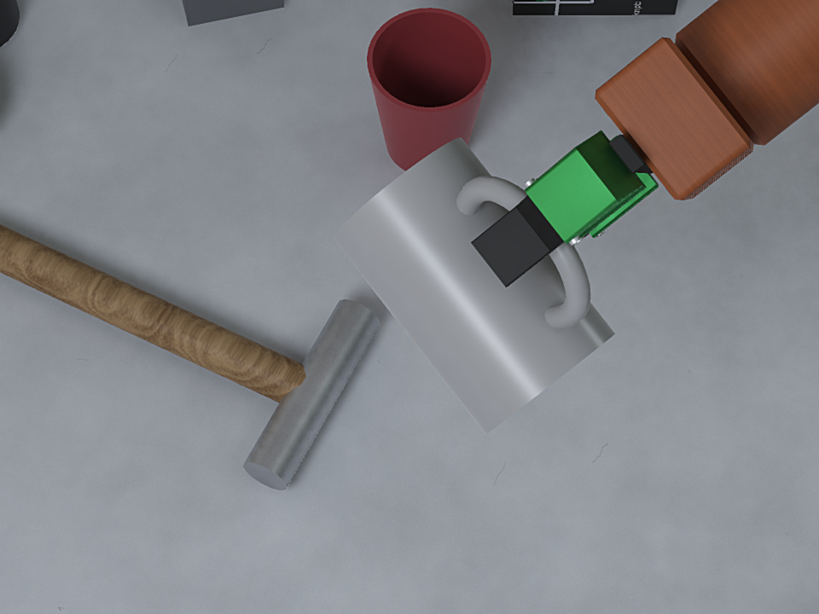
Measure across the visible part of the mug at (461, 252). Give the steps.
True size ≈ 10.3 cm
Edge pixels: (401, 174), (559, 378)
Size in pixels = √((559 - 401)² + (378 - 174)²) = 258 px
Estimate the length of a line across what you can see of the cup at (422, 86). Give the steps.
True size ≈ 6.5 cm
Edge pixels: (374, 98), (489, 71)
Size in pixels = √((489 - 374)² + (98 - 71)²) = 118 px
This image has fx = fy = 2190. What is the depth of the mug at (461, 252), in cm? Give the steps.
Distance from the camera = focal length · true size / size in pixels = 2190 · 10.3 / 258 = 87.4 cm
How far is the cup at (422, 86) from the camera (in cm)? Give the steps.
Distance from the camera = focal length · true size / size in pixels = 2190 · 6.5 / 118 = 120.6 cm
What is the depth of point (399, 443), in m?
1.201
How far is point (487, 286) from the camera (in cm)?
87.2
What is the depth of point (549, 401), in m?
1.214
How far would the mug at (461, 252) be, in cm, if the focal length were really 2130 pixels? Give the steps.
Distance from the camera = focal length · true size / size in pixels = 2130 · 10.3 / 258 = 85.0 cm
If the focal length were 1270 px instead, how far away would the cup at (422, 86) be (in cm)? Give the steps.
Distance from the camera = focal length · true size / size in pixels = 1270 · 6.5 / 118 = 70.0 cm
